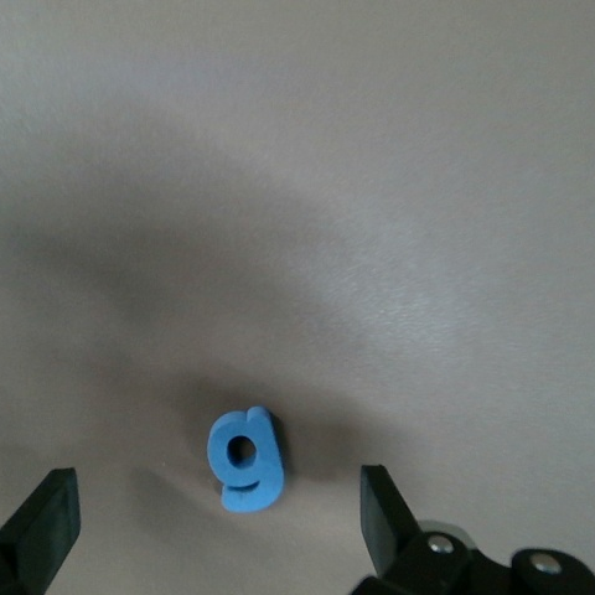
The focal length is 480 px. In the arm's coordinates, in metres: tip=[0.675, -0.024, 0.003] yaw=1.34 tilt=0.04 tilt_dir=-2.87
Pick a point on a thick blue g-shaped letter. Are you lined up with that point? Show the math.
Thick blue g-shaped letter: pixel (253, 477)
Going straight down, the gripper lands at: (220, 474)
Error right in the picture ≈ 0.011 m
Error up in the picture ≈ 0.000 m
Picture right, in the arm's axes = (cos(yaw), sin(yaw)) = (cos(1.34), sin(1.34)) = (0.229, 0.973)
Picture up, in the arm's axes = (-sin(yaw), cos(yaw)) = (-0.973, 0.229)
Move = error right * picture right + error up * picture up = 0.011 * (0.229, 0.973) + 0.000 * (-0.973, 0.229) = (0.003, 0.011) m
New position = tip + move = (0.675, -0.024) + (0.003, 0.011) = (0.678, -0.013) m
Distance to move = sqrt(0.003^2 + 0.011^2) = 0.011 m
Lined up (within 0.02 m)? 0.011 < 0.02, so yes
